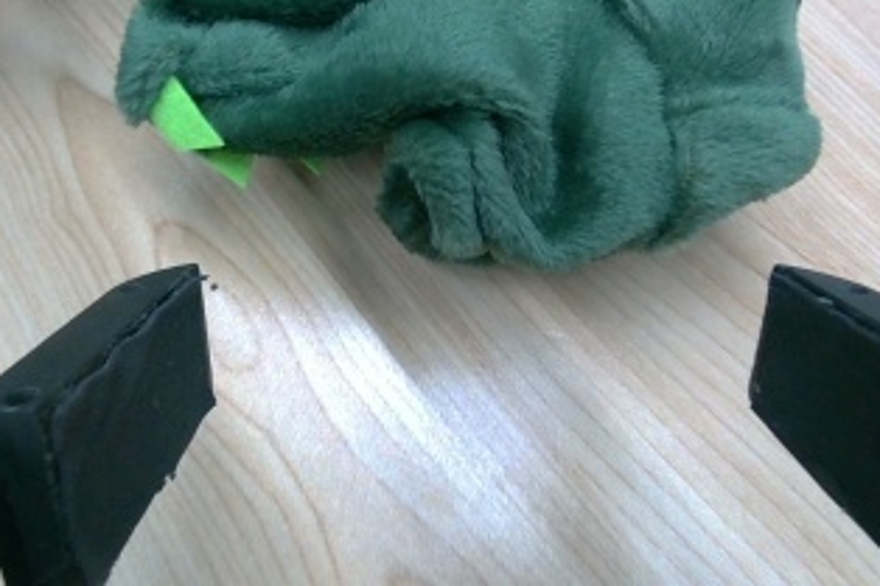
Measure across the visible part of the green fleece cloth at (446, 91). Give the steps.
True size ≈ 13.7 cm
Edge pixels: (119, 91), (802, 91)
Size in pixels = 802 - 119 = 683 px
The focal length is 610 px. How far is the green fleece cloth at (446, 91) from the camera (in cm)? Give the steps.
Distance from the camera = focal length × true size / size in pixels = 610 × 13.7 / 683 = 12.2 cm
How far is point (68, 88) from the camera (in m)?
0.164
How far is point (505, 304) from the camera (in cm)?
14.6
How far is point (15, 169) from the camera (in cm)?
15.2
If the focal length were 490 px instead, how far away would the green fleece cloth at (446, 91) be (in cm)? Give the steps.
Distance from the camera = focal length × true size / size in pixels = 490 × 13.7 / 683 = 9.8 cm
